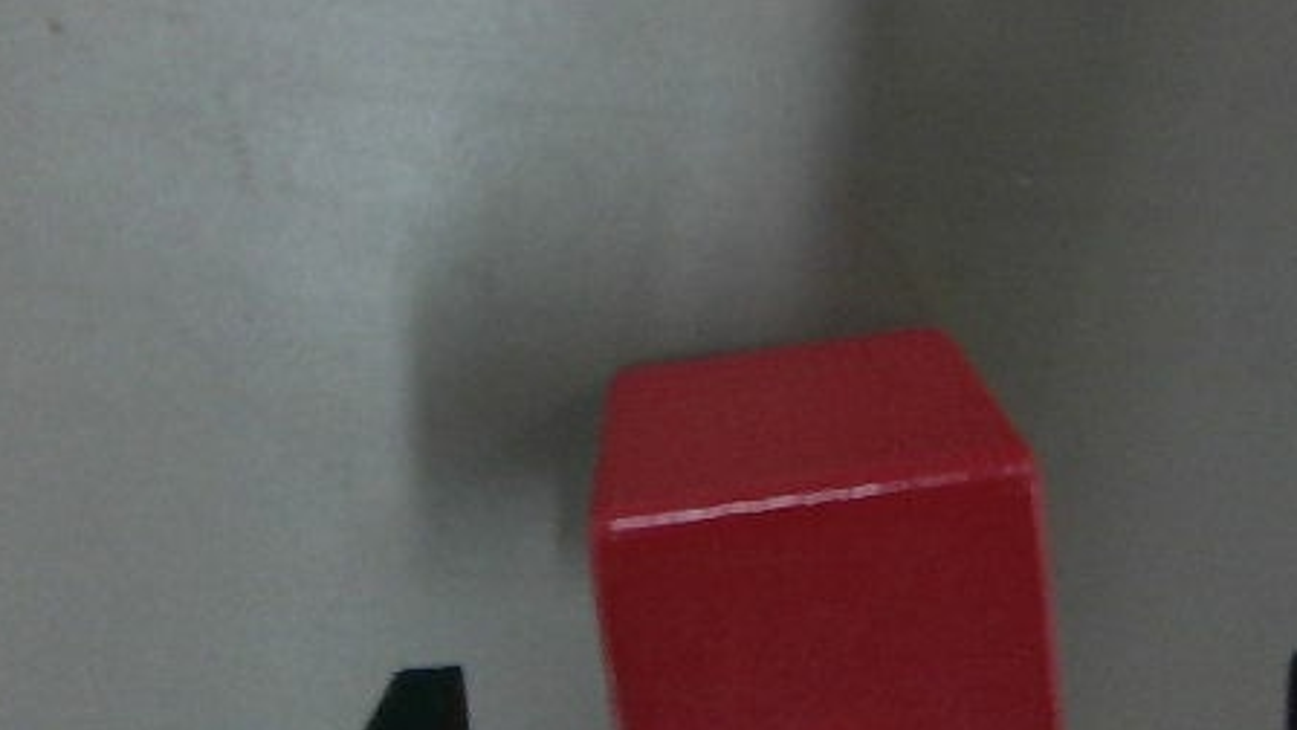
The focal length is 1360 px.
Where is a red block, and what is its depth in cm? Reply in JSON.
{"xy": [817, 528], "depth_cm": 14.6}
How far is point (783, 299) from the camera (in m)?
0.193
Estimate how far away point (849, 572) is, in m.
0.147
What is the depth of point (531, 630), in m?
0.201
